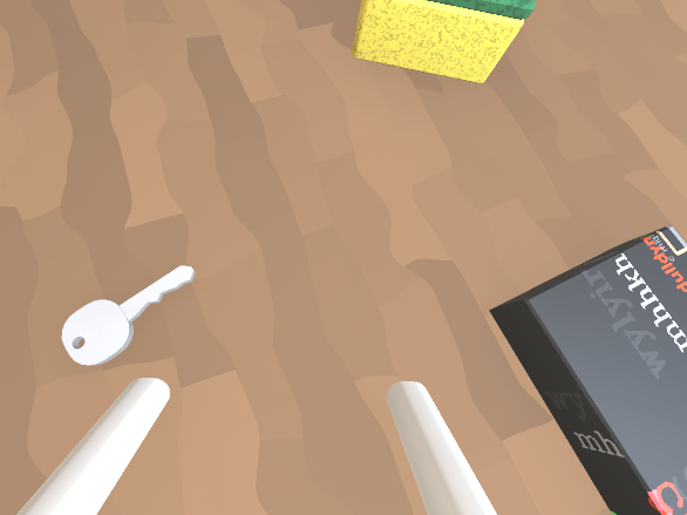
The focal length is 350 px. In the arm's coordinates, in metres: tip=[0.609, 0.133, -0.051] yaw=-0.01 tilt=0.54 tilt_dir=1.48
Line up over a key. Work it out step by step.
Key: pixel (114, 320)
Where the gripper would land: (280, 388)
Gap right in the picture ≈ -0.058 m
Gap up in the picture ≈ 0.021 m
Picture right, in the arm's axes = (cos(yaw), sin(yaw)) = (cos(-0.01), sin(-0.01)) = (1.000, -0.010)
Picture up, in the arm's axes = (-sin(yaw), cos(yaw)) = (0.010, 1.000)
Move = gap right * picture right + gap up * picture up = -0.058 * (1.000, -0.010) + 0.021 * (0.010, 1.000) = (-0.058, 0.022) m
Goal = tip + move = (0.609, 0.133) + (-0.058, 0.022) = (0.551, 0.155) m
Distance to move = sqrt((-0.058)^2 + 0.022^2) = 0.062 m
Lined up already (within 0.02 m)? 0.062 >= 0.02, so no
